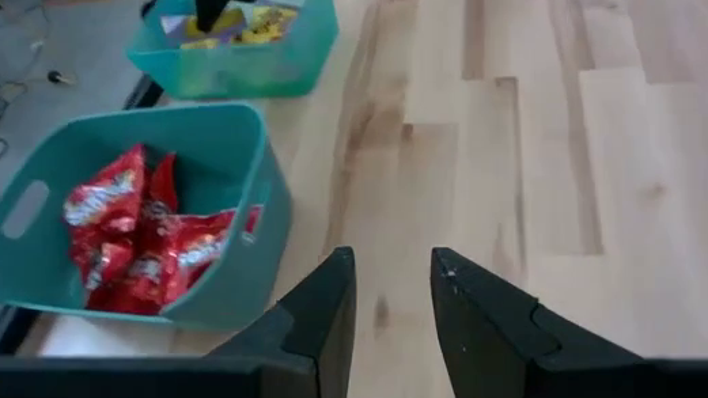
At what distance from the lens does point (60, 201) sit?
34.4cm

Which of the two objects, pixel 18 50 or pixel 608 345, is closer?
pixel 608 345

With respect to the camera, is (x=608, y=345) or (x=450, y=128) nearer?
(x=608, y=345)

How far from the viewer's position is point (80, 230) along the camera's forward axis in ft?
1.07

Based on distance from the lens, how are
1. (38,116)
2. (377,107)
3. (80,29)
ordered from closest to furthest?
(377,107) → (38,116) → (80,29)

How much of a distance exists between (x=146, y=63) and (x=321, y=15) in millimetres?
170

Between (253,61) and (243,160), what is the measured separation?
0.329 feet

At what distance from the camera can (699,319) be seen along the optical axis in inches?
8.77

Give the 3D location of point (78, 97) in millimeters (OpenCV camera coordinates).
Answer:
(-1430, -528, 2250)

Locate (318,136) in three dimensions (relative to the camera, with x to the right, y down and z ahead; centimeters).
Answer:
(-3.0, -5.3, 37.1)

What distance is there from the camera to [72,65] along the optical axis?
8.042 ft

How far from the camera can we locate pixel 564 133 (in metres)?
0.30

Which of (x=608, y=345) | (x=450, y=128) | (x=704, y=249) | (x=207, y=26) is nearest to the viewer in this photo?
(x=608, y=345)

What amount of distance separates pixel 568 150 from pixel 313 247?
188mm

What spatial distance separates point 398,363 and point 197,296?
11.7 centimetres

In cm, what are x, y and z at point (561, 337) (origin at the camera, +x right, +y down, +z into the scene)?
(3.0, 2.0, 6.3)

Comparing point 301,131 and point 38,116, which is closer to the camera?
point 301,131

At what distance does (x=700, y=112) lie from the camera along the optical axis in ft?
0.94

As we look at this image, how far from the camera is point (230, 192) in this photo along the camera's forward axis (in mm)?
354

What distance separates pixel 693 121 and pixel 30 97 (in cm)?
295.1

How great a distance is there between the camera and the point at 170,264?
0.984 ft

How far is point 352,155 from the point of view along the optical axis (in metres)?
0.35

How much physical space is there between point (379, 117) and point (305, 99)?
0.08 meters
